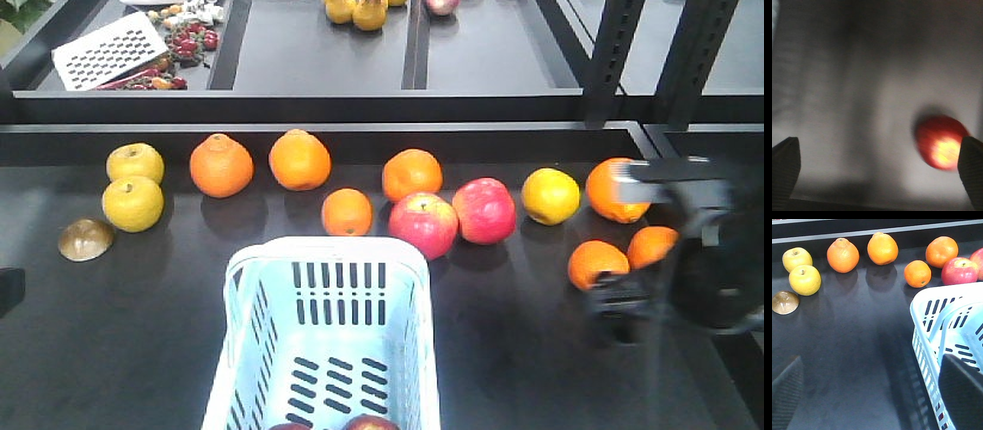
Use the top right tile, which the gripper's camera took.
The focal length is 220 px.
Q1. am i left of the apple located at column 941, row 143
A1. Yes.

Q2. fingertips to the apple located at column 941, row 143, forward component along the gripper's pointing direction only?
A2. 13.5 cm.

